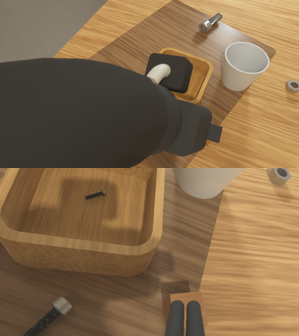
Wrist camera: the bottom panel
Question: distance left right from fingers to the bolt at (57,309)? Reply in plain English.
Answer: The horizontal offset in the image from the tool tip to the bolt at (57,309) is 9.6 cm left.

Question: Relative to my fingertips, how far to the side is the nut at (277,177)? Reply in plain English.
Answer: The TCP must translate sideways to align with the nut at (277,177), by 12.5 cm right.

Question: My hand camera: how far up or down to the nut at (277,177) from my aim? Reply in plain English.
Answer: From the hand camera's perspective, the nut at (277,177) is offset from the gripper centerline by 11.2 cm up.

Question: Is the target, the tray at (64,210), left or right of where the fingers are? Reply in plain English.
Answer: Relative to the gripper, the tray at (64,210) is on the left.

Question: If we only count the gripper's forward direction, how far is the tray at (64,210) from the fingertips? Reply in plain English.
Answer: The approach-axis offset between the TCP and the tray at (64,210) is 11.2 cm.

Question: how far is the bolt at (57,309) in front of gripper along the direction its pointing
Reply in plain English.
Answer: The along-axis distance from the fingertips to the bolt at (57,309) works out to 5.8 cm.

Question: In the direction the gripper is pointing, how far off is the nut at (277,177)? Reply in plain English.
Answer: Along where the gripper points, the separation between its tips and the nut at (277,177) is 22.8 cm.

